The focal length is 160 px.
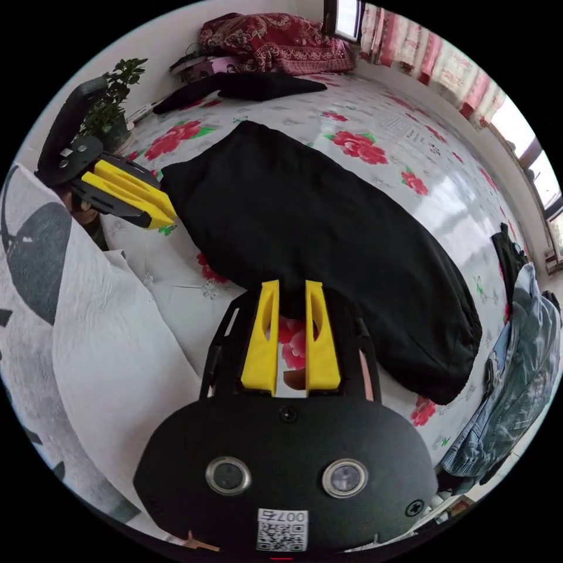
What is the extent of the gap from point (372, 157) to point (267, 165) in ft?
0.86

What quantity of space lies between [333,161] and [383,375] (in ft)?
1.22

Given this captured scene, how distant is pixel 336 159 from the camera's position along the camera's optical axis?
0.914 ft

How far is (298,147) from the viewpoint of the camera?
0.823 feet

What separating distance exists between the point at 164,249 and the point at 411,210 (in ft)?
1.57

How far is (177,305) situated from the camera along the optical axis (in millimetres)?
212

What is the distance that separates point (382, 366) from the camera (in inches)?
7.64

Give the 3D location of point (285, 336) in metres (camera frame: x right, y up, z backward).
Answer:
(0.004, -0.064, -0.211)

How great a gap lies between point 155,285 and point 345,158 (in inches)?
17.72

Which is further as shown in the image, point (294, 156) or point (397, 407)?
point (294, 156)

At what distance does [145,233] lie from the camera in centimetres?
24.0

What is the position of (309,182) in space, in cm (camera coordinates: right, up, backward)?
(4.4, 17.9, -24.2)

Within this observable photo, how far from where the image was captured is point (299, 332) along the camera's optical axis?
8.36 inches

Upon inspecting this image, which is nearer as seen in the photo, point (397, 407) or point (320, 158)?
point (397, 407)

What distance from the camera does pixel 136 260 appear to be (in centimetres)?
22.8

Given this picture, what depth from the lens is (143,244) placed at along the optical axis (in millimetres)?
235

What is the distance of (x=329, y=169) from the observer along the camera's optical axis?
0.24m

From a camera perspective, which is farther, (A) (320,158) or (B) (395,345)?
(A) (320,158)

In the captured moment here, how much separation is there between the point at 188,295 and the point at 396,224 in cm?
34.6

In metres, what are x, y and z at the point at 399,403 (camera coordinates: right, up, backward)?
(0.187, -0.186, -0.185)

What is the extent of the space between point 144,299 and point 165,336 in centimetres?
7.6
